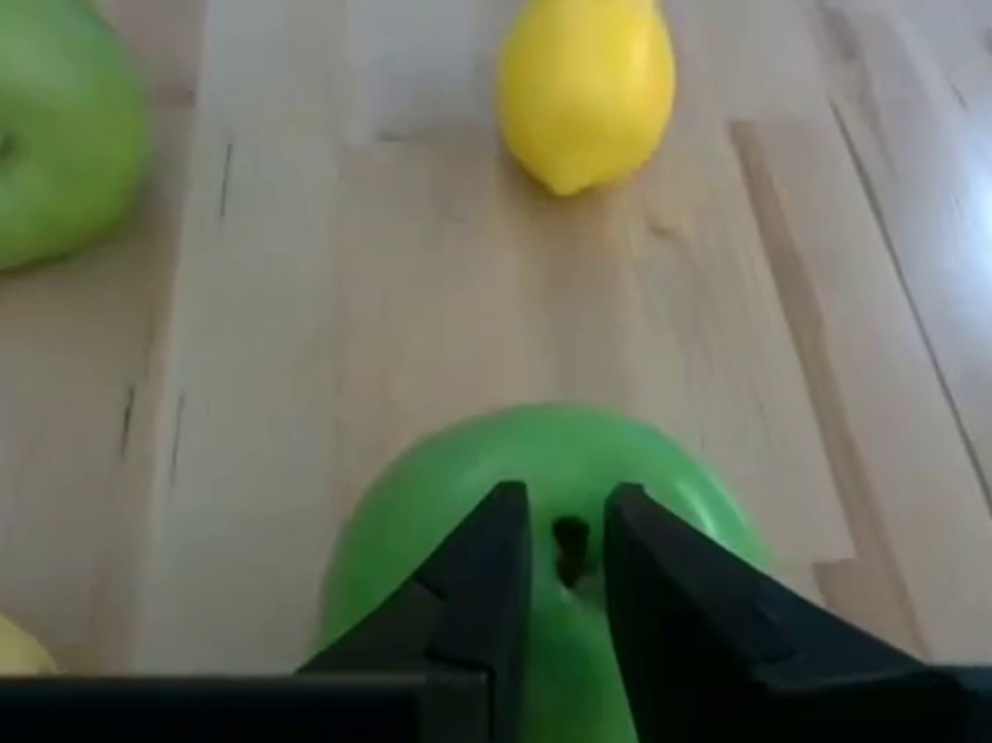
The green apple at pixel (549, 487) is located 1 centimeter from the end effector's fingertips.
